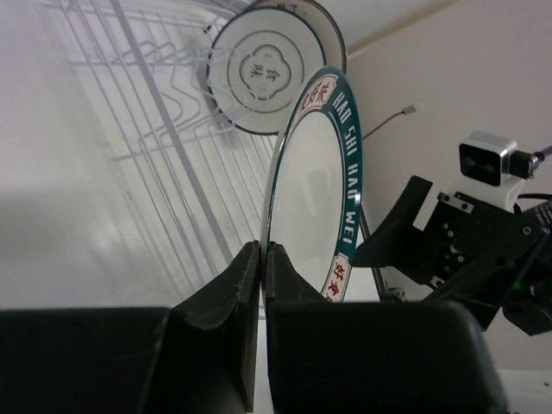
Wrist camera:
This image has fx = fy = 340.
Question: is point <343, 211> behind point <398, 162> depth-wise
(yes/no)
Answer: no

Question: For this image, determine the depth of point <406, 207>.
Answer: 328 mm

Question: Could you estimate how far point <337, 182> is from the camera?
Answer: 248 mm

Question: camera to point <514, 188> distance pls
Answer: 299 mm

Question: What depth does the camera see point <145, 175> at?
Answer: 398 mm

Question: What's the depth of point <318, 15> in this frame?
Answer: 467 mm

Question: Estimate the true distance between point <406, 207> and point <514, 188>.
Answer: 93 mm

